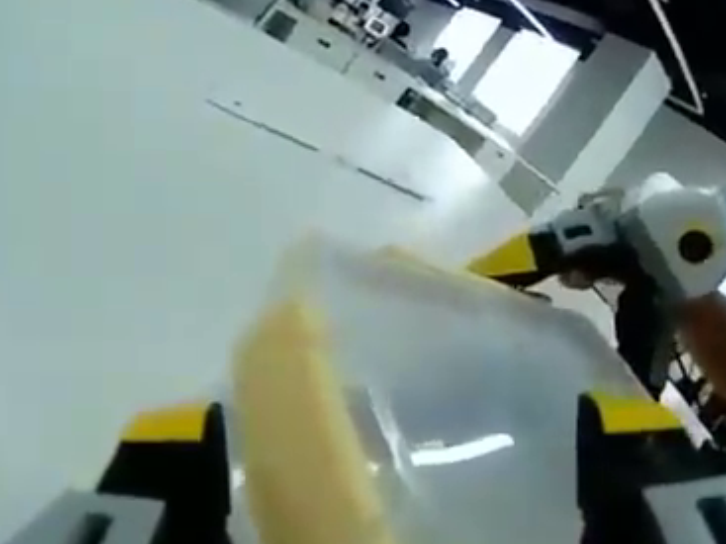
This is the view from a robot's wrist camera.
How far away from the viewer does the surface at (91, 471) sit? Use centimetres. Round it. 10 centimetres
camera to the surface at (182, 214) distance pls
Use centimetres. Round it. 23 centimetres
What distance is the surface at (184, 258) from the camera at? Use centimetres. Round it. 20 centimetres
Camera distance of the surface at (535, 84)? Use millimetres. 4947 millimetres
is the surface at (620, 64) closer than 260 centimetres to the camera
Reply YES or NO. NO
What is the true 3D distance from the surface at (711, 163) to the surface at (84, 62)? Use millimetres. 5752 millimetres
